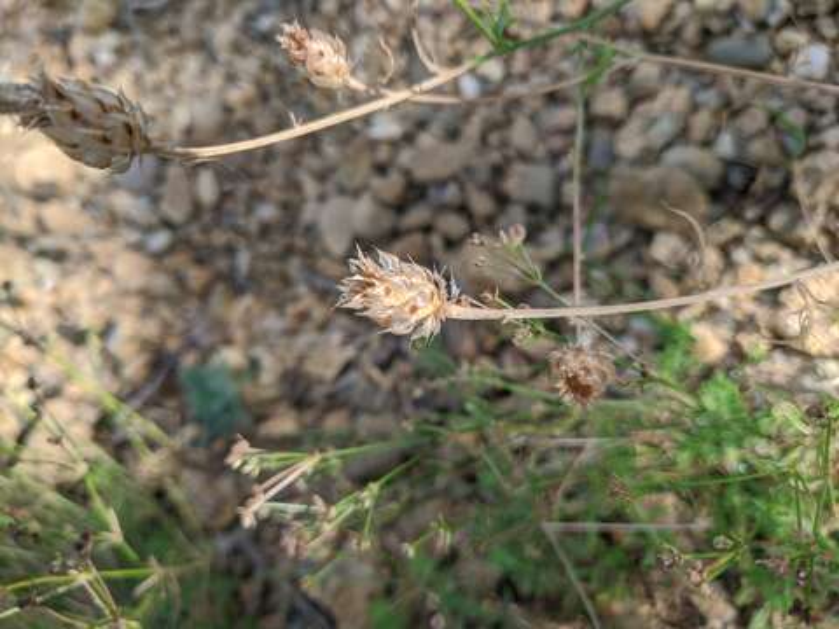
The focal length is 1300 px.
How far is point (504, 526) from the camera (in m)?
0.219
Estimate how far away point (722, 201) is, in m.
0.220
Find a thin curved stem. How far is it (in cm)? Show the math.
Location: (322, 121)
Edge pixels: (158, 152), (483, 58)
Apparent span = √((483 - 158)² + (152 - 58)²) = 338 px
True span ≈ 4.7 cm
Depth = focal length · true span / apparent span = 1300 · 4.7 / 338 = 18.1 cm
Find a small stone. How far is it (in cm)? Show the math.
Location: (658, 198)
Edge pixels: (610, 189), (708, 208)
Apparent span = √((708 - 610)² + (208 - 189)²) = 100 px
True span ≈ 1.7 cm
Depth = focal length · true span / apparent span = 1300 · 1.7 / 100 = 22.1 cm
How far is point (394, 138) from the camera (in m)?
0.252
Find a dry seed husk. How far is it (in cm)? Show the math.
Location: (90, 123)
Edge pixels: (32, 86), (149, 151)
Apparent span = √((149 - 32)² + (151 - 86)²) = 134 px
True span ≈ 1.6 cm
Depth = focal length · true span / apparent span = 1300 · 1.6 / 134 = 15.5 cm
